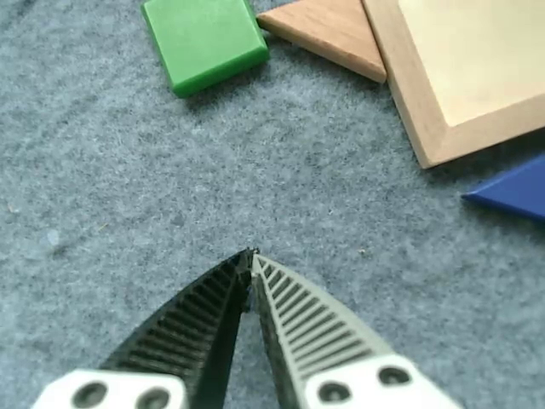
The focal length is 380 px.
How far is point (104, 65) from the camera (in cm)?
14.5
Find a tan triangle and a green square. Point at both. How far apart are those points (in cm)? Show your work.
Tan triangle: at (332, 29), depth: about 12.6 cm
Green square: at (209, 40), depth: about 13.0 cm
Difference in the image plane: about 4.1 cm
Depth difference = 13.0 - 12.6 = 0.4 cm
Total distance = sqrt(difference in the image plane^2 + depth difference^2) = sqrt(4.1^2 + 0.4^2) = 4.1 cm
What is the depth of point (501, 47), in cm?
12.6
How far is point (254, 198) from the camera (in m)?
0.136
